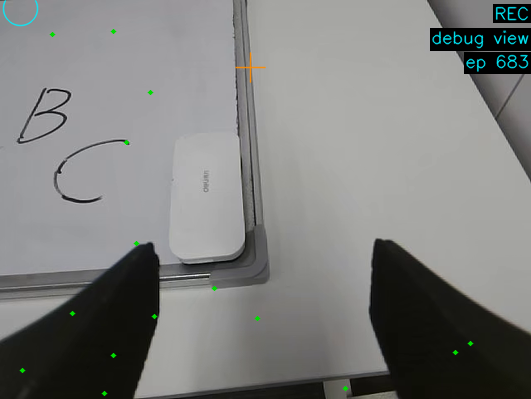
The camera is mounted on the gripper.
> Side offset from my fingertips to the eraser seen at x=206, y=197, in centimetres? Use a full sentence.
The lateral offset of the eraser seen at x=206, y=197 from the gripper fingertips is 4.5 cm to the left.
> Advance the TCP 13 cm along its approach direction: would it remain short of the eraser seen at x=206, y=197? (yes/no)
yes
